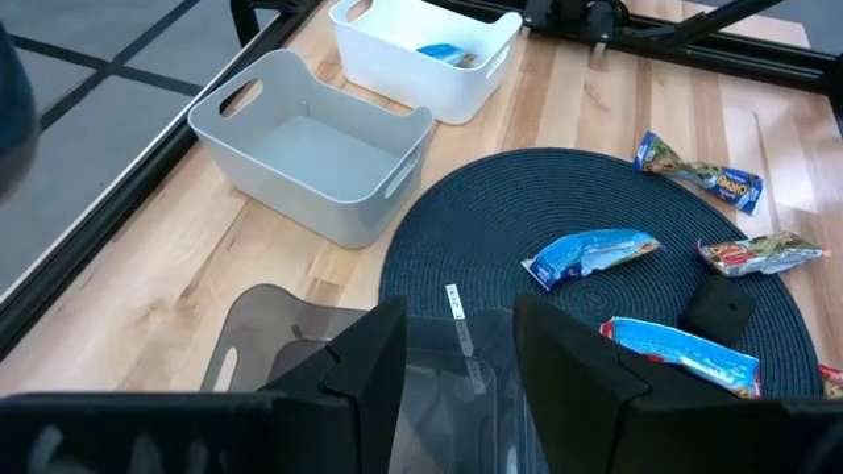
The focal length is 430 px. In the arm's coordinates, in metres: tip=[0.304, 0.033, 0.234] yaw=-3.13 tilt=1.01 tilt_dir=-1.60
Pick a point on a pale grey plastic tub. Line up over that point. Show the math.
Pale grey plastic tub: pixel (314, 150)
Going straight down, the gripper lands: below the picture
Gap right in the picture ~ -0.118 m
Gap up in the picture ~ 0.308 m
Picture right, in the arm's axes = (cos(yaw), sin(yaw)) = (cos(-3.13), sin(-3.13)) = (-1.000, -0.012)
Picture up, in the arm's axes = (-sin(yaw), cos(yaw)) = (0.012, -1.000)
Move = gap right * picture right + gap up * picture up = -0.118 * (-1.000, -0.012) + 0.308 * (0.012, -1.000) = (0.122, -0.307) m
Target = tip + move = (0.304, 0.033) + (0.122, -0.307) = (0.426, -0.274) m
Distance to move = sqrt(0.122**2 + (-0.307)**2) = 0.330 m
Lined up to begin with (within 0.02 m)? 0.330 >= 0.02, so no
